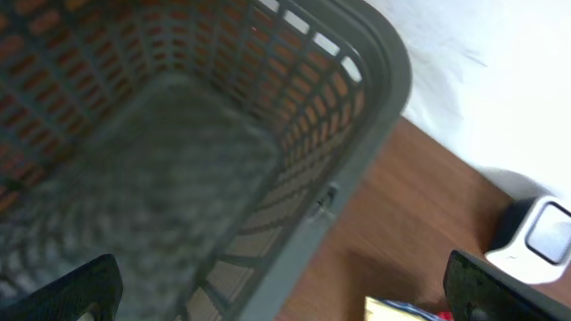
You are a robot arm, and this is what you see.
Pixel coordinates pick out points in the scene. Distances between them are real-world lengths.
Straight-line distance, the spot at [90, 139] to the spot at [167, 50]: 15.6 centimetres.
From the camera's viewpoint, the closer of the spot at [376, 35] and the spot at [90, 139] is the spot at [376, 35].
The distance between the camera and the spot at [426, 308] comes out to 50.3 centimetres.
The distance from the spot at [161, 54] to the spot at [84, 214] is 23.0 centimetres.
Relative to the camera, the spot at [535, 164] sits at a depth of 53.2 centimetres.
The range from the camera to the spot at [167, 50] is 44.5 centimetres.
The distance between the camera and the spot at [161, 54] comes out to 44.6 centimetres.
From the look of it, the spot at [84, 214] is 40.6 centimetres from the camera.
